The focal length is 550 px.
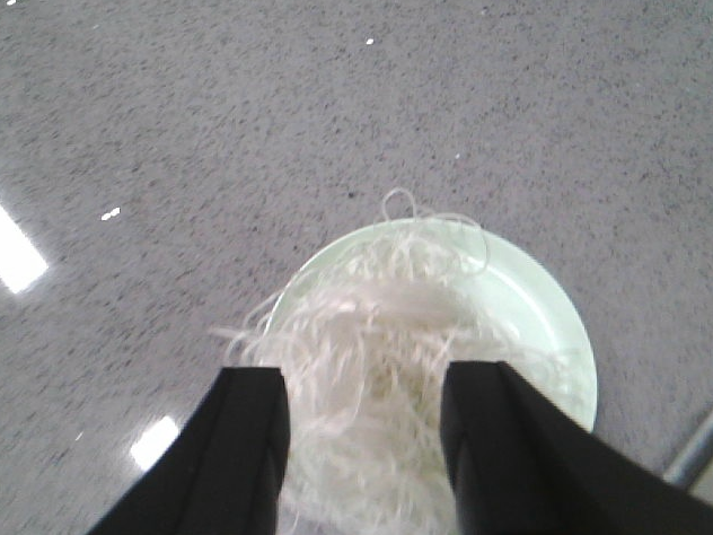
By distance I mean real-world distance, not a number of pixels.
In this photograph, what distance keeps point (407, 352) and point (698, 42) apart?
13.72 inches

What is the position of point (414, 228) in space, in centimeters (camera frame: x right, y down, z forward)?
(3.6, -2.4, 34.4)

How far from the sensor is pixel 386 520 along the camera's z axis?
0.267 m

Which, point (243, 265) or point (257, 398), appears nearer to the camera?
point (257, 398)

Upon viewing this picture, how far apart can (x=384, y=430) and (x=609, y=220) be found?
0.211 meters

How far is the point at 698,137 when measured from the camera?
38.8cm

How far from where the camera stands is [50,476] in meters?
0.311

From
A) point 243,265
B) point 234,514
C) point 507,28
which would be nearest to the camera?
point 234,514

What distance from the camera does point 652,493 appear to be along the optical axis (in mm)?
72

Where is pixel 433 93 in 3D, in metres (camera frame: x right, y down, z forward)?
(0.058, -0.130, 0.414)

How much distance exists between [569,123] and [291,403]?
28.1 cm

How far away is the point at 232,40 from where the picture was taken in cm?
44.6

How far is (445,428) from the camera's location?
0.357ft

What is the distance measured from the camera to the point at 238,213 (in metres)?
0.377

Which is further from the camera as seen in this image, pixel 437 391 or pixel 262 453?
pixel 437 391

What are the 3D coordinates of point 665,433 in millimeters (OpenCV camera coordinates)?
(166, 89, 305)

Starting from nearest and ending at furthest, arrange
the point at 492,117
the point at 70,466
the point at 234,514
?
1. the point at 234,514
2. the point at 70,466
3. the point at 492,117

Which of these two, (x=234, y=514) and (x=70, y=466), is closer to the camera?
(x=234, y=514)

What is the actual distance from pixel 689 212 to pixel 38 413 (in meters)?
0.419

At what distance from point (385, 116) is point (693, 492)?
29.1cm

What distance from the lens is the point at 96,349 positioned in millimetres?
340

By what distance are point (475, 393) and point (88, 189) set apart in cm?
36.5

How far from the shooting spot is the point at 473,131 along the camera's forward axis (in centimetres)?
39.8
